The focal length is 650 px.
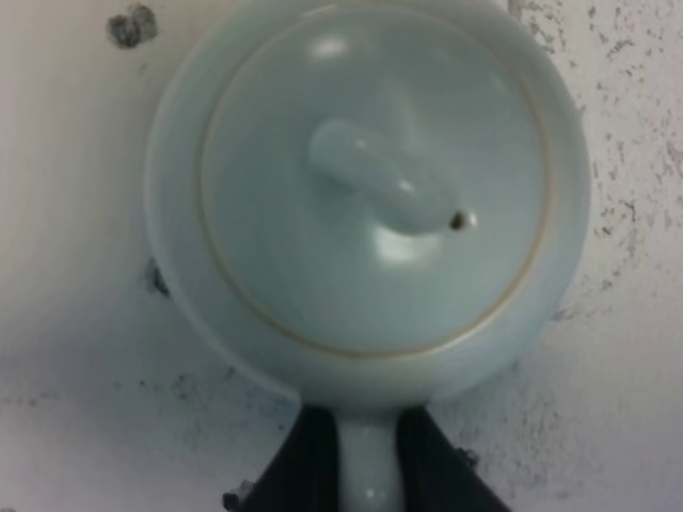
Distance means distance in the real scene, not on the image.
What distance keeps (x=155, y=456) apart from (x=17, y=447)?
4.1 cm

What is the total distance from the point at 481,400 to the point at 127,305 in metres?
0.11

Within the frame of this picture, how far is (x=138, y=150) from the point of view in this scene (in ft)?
0.58

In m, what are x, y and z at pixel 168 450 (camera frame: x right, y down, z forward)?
(-0.054, 0.058, 0.198)

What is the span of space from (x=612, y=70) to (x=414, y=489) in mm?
130

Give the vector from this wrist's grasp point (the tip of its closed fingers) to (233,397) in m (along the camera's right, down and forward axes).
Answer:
(-0.037, 0.011, 0.070)

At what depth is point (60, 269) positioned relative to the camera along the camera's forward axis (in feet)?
0.60

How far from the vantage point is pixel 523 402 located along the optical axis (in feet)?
0.64

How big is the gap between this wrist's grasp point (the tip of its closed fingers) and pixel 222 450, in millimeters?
90

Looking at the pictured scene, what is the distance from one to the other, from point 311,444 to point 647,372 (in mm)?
132

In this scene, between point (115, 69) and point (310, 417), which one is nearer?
point (310, 417)

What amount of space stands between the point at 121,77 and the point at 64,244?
0.05 m

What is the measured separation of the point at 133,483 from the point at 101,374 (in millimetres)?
37

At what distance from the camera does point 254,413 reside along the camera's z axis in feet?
0.64

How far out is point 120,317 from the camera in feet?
0.61

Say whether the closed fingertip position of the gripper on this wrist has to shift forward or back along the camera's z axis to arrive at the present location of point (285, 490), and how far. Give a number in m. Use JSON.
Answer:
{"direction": "back", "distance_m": 0.034}

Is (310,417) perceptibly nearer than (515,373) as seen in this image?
Yes

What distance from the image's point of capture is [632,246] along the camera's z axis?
18.5 cm

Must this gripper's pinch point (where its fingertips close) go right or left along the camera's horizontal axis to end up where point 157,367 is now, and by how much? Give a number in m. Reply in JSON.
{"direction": "left", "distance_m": 0.059}

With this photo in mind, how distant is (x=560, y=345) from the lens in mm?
191

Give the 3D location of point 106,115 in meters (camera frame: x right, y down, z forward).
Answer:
(-0.064, -0.039, 0.174)

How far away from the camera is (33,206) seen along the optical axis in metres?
0.18

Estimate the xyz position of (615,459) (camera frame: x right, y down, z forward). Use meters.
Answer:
(0.082, 0.061, 0.201)

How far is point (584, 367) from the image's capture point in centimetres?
19.3

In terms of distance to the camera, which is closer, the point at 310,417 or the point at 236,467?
the point at 310,417
